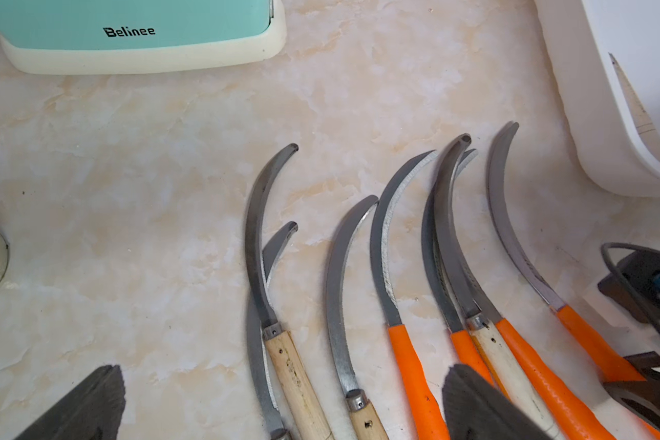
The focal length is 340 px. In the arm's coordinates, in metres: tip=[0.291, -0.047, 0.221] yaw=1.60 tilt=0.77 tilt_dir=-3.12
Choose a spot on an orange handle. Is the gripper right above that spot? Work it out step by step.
Orange handle: at (591, 439)
Spot straight below the gripper: (279, 335)
Error right in the image ~ 0.243 m
Error up in the image ~ -0.075 m
Image right, in the arm's axes = (cos(yaw), sin(yaw)) = (cos(1.60), sin(1.60)) = (-0.029, 1.000)
Image up, in the arm's axes = (-sin(yaw), cos(yaw)) = (-1.000, -0.029)
Move = error right * image right + error up * image up = 0.243 * (-0.029, 1.000) + (-0.075) * (-1.000, -0.029) = (0.068, 0.245) m
Goal = tip + move = (0.291, -0.047) + (0.068, 0.245) = (0.359, 0.198) m
Distance to move = sqrt(0.068**2 + 0.245**2) = 0.254 m
Lined up (within 0.02 m)? 0.254 >= 0.02, so no
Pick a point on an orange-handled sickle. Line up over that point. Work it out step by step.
Orange-handled sickle: at (615, 368)
Spot straight below the gripper: (279, 335)
Error right in the image ~ 0.276 m
Error up in the image ~ -0.028 m
Image right, in the arm's axes = (cos(yaw), sin(yaw)) = (cos(1.60), sin(1.60)) = (-0.029, 1.000)
Image up, in the arm's axes = (-sin(yaw), cos(yaw)) = (-1.000, -0.029)
Move = error right * image right + error up * image up = 0.276 * (-0.029, 1.000) + (-0.028) * (-1.000, -0.029) = (0.020, 0.277) m
Goal = tip + move = (0.291, -0.047) + (0.020, 0.277) = (0.311, 0.230) m
Distance to move = sqrt(0.020**2 + 0.277**2) = 0.278 m
Lined up before moving (within 0.02 m)? 0.278 >= 0.02, so no
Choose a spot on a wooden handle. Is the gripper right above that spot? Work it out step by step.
Wooden handle: at (318, 439)
Spot straight below the gripper: (279, 335)
Error right in the image ~ 0.028 m
Error up in the image ~ -0.068 m
Image right, in the arm's axes = (cos(yaw), sin(yaw)) = (cos(1.60), sin(1.60)) = (-0.029, 1.000)
Image up, in the arm's axes = (-sin(yaw), cos(yaw)) = (-1.000, -0.029)
Move = error right * image right + error up * image up = 0.028 * (-0.029, 1.000) + (-0.068) * (-1.000, -0.029) = (0.067, 0.030) m
Goal = tip + move = (0.291, -0.047) + (0.067, 0.030) = (0.358, -0.017) m
Distance to move = sqrt(0.067**2 + 0.030**2) = 0.073 m
Lined up (within 0.02 m)? 0.073 >= 0.02, so no
